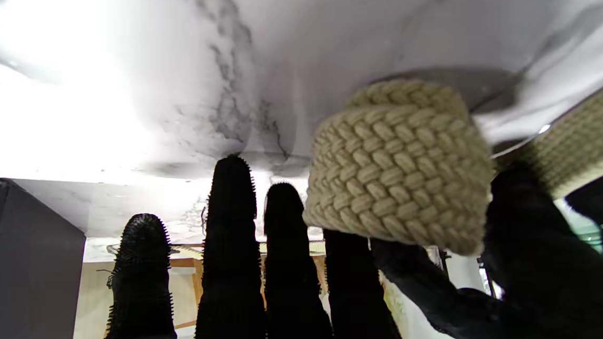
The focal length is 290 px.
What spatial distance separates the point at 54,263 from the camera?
179 millimetres

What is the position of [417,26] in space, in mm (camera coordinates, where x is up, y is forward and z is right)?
(35, 73, 29)

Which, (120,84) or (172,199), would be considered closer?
(120,84)

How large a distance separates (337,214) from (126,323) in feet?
0.244

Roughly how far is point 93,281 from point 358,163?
59.9cm

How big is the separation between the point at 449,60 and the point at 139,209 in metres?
0.191

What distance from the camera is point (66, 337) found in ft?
0.673

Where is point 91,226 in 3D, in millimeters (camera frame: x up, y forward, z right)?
(-45, 218, -164)

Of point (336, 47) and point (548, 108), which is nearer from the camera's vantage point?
point (336, 47)

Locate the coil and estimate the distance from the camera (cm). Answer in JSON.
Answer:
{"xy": [400, 165], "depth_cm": 6.5}

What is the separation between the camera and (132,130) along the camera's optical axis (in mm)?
101

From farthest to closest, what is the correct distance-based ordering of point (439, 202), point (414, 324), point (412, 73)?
point (414, 324) → point (412, 73) → point (439, 202)

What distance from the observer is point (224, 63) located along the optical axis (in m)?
0.077

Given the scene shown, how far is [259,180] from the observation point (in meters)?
0.162

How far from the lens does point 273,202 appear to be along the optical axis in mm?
113

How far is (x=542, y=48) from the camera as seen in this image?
86 mm

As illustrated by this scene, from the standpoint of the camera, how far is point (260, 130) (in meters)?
0.112

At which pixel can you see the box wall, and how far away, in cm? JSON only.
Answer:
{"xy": [9, 260], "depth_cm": 12.6}

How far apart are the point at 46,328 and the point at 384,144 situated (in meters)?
0.228
